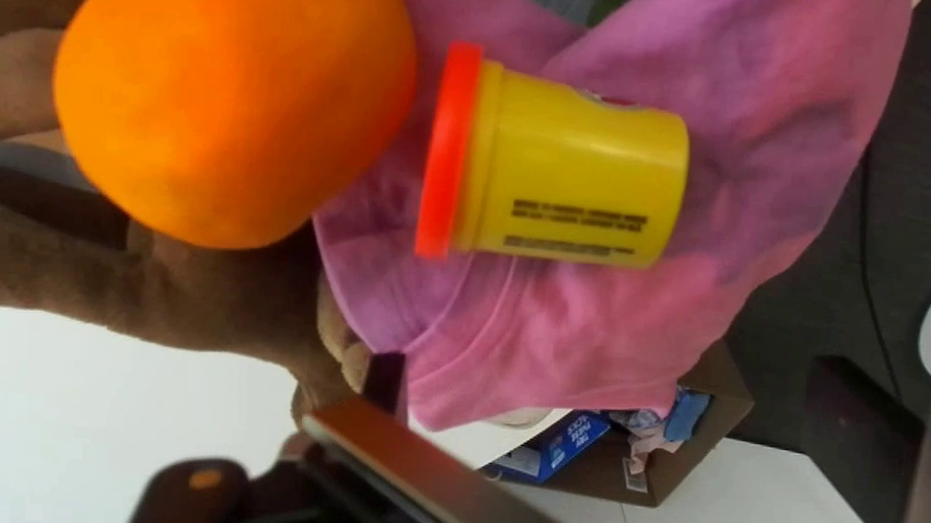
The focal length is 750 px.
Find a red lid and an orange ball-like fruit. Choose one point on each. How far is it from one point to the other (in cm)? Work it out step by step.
Red lid: pixel (448, 157), depth ~ 15.4 cm
Orange ball-like fruit: pixel (237, 79), depth ~ 12.7 cm
Offset across the image ~ 3.6 cm
Depth offset = 15.4 - 12.7 = 2.7 cm
Distance = sqrt(offset across the image**2 + depth offset**2) = sqrt(3.6**2 + 2.7**2) = 4.5 cm
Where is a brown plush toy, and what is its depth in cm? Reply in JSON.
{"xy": [222, 297], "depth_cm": 22.6}
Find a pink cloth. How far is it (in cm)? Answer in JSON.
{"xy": [566, 334], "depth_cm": 21.2}
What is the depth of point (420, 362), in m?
0.214
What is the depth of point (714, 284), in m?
0.216
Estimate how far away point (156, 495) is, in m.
0.097
